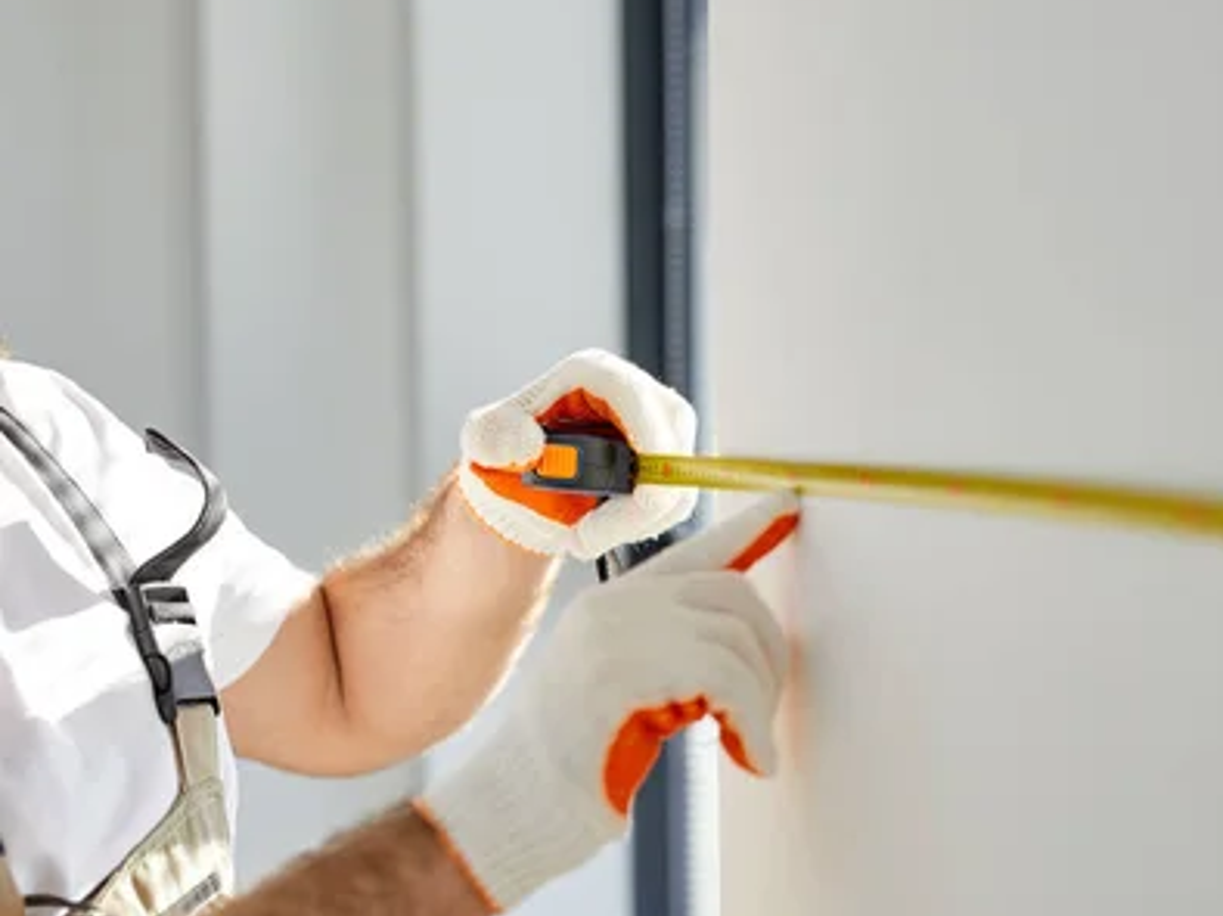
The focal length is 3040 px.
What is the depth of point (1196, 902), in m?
1.163
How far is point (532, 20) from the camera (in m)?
2.650
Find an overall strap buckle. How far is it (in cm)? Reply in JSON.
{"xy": [169, 659], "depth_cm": 186.8}
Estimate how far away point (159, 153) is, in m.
2.698
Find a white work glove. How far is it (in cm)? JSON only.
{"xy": [619, 706], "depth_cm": 146.9}
